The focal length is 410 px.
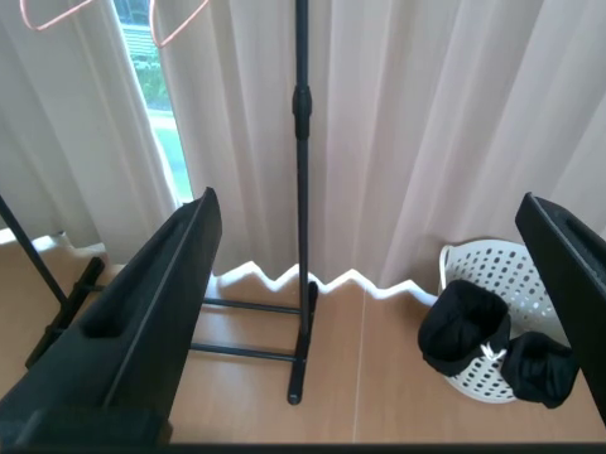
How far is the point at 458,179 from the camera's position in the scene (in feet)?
3.363

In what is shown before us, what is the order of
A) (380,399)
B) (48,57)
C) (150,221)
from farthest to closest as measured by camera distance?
(150,221) > (380,399) > (48,57)

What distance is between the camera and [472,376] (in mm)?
1048

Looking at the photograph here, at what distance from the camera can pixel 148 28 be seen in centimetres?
89.0

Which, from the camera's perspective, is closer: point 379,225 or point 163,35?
point 163,35

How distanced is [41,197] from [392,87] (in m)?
1.171

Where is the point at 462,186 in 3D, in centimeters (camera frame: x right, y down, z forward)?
(41.4, -10.6, 103.0)

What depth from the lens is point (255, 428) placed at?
1.115m

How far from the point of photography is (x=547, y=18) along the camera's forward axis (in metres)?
0.707

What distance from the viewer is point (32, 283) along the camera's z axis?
146.5 cm

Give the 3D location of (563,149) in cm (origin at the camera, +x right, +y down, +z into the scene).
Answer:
(60.3, -18.0, 89.6)

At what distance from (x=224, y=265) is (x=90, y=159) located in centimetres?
50.7

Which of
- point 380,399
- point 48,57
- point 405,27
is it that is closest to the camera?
point 405,27

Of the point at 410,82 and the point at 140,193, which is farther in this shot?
the point at 140,193

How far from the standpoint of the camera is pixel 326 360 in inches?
49.11

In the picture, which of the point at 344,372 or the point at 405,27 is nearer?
the point at 405,27

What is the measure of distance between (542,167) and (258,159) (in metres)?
0.697

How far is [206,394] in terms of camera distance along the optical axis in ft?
3.883

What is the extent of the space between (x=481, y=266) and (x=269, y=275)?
0.685 m

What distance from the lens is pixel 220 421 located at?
1129mm

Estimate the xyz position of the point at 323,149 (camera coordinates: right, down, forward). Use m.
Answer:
(0.054, -0.188, 1.001)

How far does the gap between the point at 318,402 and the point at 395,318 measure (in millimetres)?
377

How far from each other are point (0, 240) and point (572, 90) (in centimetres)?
186.7
